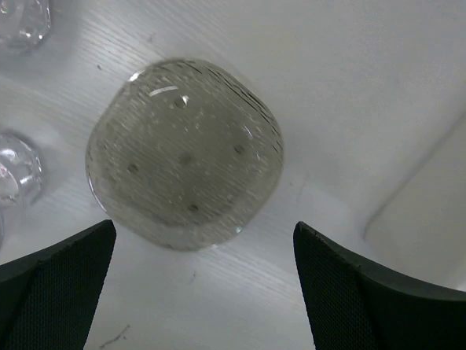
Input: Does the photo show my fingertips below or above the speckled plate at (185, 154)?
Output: The fingertips appear below the speckled plate at (185, 154) in the photo.
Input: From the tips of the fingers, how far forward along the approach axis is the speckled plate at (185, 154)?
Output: 10.6 cm in the pointing direction.
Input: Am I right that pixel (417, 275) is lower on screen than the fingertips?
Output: Yes.
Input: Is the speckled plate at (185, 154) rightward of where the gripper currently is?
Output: No
